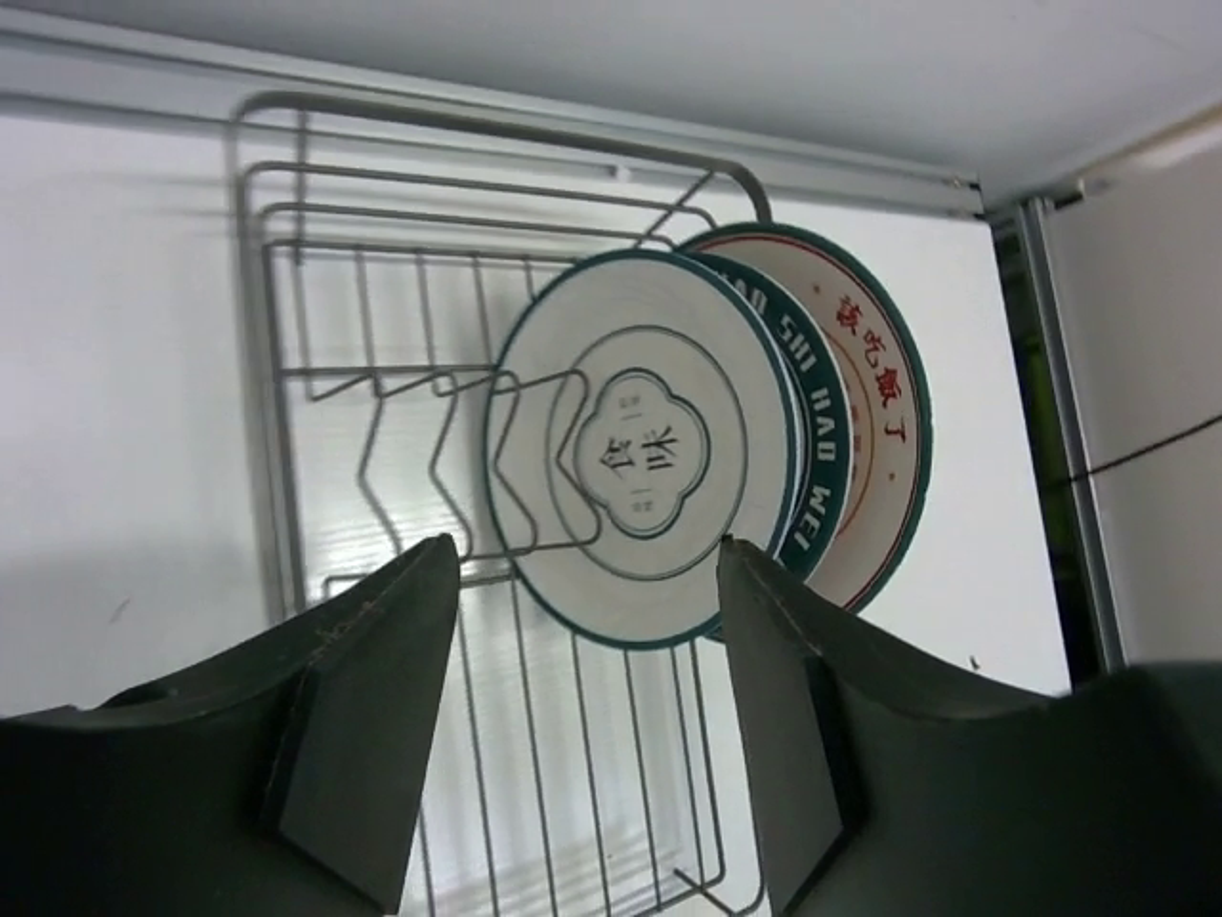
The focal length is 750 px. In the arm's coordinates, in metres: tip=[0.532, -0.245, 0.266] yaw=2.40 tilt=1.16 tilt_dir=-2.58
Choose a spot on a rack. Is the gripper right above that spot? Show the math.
Rack: at (308, 383)
Where the gripper would land: (339, 592)
Error right in the picture ≈ -0.022 m
Error up in the picture ≈ 0.098 m
Picture right, in the arm's axes = (cos(yaw), sin(yaw)) = (cos(2.40), sin(2.40)) = (-0.737, 0.675)
Picture up, in the arm's axes = (-sin(yaw), cos(yaw)) = (-0.675, -0.737)
Move = error right * picture right + error up * picture up = -0.022 * (-0.737, 0.675) + 0.098 * (-0.675, -0.737) = (-0.050, -0.087) m
Goal = tip + move = (0.532, -0.245) + (-0.050, -0.087) = (0.482, -0.332) m
Length of the move = sqrt((-0.050)^2 + (-0.087)^2) = 0.100 m
Lined up (within 0.02 m)? 0.100 >= 0.02, so no
